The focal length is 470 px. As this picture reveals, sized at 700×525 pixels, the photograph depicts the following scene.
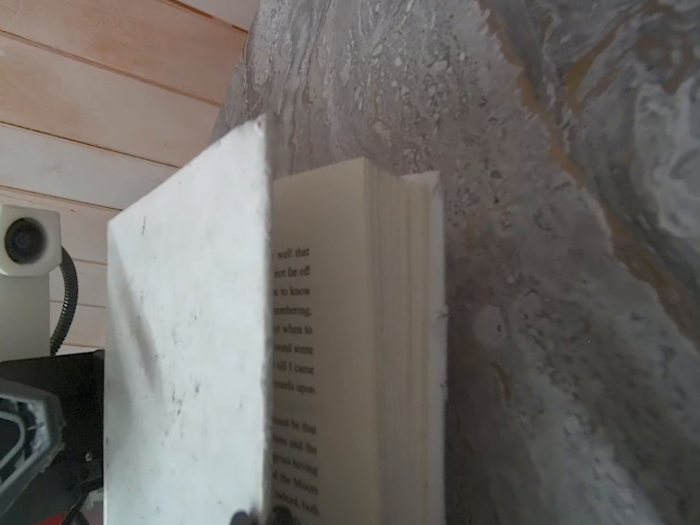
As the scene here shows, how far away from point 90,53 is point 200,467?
0.35 metres

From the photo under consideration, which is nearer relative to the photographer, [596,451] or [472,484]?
[596,451]

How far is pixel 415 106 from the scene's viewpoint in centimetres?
16.9

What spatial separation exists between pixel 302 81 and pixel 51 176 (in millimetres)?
295

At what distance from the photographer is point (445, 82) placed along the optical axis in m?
0.16

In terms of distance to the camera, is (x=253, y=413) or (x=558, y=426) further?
(x=558, y=426)

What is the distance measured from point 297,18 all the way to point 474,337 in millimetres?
194

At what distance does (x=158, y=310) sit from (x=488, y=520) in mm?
104

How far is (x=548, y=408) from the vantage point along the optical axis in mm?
118

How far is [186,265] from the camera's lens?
12.0 centimetres

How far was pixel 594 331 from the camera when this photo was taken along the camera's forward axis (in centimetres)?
11.3

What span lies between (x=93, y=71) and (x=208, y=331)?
33.6cm

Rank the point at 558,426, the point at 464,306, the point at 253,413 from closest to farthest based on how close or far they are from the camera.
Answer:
1. the point at 253,413
2. the point at 558,426
3. the point at 464,306

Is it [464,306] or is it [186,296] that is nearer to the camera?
[186,296]

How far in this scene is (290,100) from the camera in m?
0.25

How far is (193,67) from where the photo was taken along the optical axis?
0.38 m

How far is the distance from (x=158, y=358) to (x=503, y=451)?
0.318 ft

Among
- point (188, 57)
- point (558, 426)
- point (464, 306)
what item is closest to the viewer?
point (558, 426)

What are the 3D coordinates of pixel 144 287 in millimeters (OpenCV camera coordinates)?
(-68, 8, 143)

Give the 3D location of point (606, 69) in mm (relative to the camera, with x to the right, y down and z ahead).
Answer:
(56, -41, 119)

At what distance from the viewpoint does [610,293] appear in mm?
112

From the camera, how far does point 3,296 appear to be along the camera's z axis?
167mm

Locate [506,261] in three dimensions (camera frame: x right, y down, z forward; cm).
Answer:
(3.9, 0.0, 13.2)
